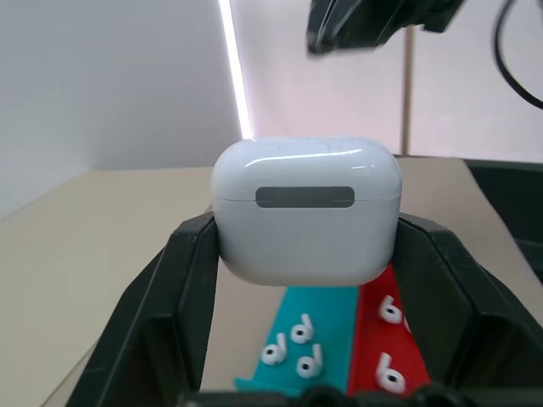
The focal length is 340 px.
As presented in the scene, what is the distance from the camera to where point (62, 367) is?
0.28 m

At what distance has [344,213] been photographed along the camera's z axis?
0.280ft

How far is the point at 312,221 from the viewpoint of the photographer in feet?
0.28

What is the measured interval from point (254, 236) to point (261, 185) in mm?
15

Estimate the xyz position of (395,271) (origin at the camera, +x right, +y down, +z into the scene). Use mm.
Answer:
(35, 19, 95)

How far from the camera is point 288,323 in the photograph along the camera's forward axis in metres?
0.28

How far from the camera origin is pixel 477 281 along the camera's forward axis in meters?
0.06

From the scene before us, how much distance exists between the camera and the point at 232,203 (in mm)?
86

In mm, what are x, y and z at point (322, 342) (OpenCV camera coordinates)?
(40, 106, 258)

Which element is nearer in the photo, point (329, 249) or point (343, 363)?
point (329, 249)

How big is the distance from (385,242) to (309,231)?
0.02 metres

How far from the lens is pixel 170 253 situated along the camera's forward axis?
0.244 feet

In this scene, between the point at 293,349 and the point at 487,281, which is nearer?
the point at 487,281

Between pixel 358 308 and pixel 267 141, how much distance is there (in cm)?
19.8

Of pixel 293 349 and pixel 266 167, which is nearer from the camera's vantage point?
pixel 266 167

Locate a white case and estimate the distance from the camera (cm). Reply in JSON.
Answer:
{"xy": [305, 208], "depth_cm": 8.6}

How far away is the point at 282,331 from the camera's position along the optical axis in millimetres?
272
